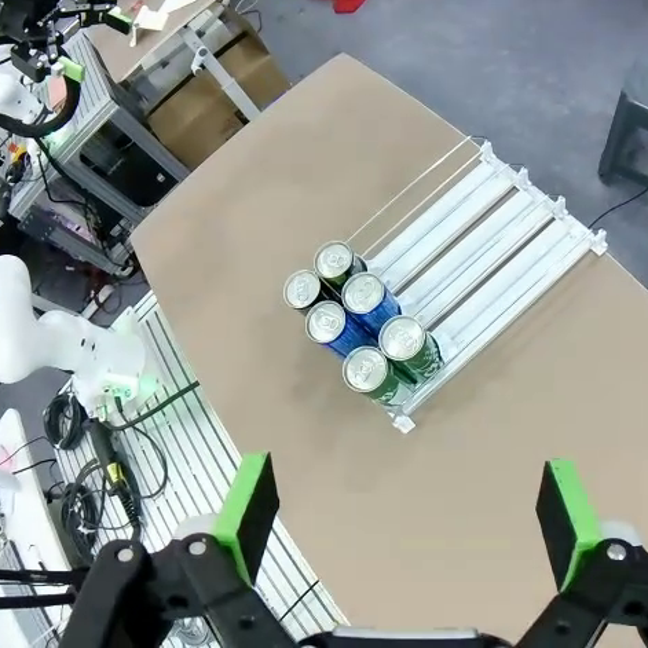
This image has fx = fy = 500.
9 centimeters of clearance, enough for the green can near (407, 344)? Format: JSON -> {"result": true}
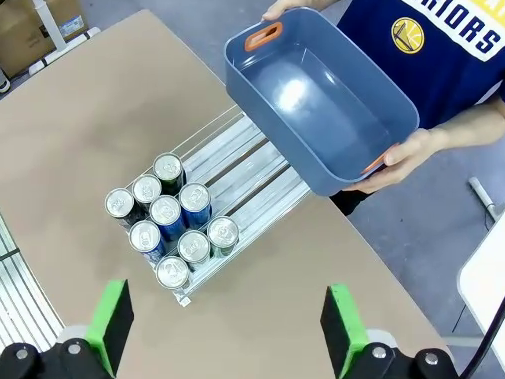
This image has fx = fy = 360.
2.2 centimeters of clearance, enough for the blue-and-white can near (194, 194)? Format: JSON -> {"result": false}
